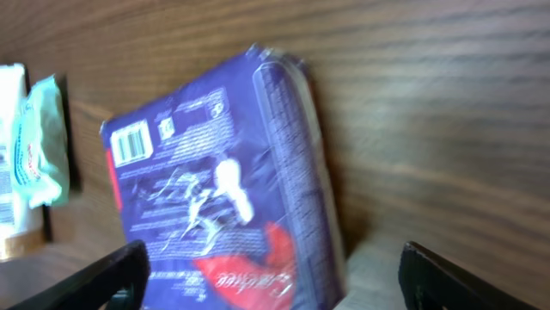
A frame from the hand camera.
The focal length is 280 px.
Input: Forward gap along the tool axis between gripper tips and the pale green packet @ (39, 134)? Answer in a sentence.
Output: The axial distance from the jaws to the pale green packet @ (39, 134) is 170 millimetres.
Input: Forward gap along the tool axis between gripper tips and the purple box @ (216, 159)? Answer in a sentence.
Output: The axial distance from the jaws to the purple box @ (216, 159) is 41 millimetres.
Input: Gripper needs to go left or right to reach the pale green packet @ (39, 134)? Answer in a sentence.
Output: Relative to the end effector, the pale green packet @ (39, 134) falls on the left.
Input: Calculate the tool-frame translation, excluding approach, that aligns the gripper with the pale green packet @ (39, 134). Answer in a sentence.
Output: The sideways and vertical offset from the gripper's axis to the pale green packet @ (39, 134) is 220 millimetres left and 20 millimetres down.
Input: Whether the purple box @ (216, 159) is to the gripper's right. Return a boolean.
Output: false
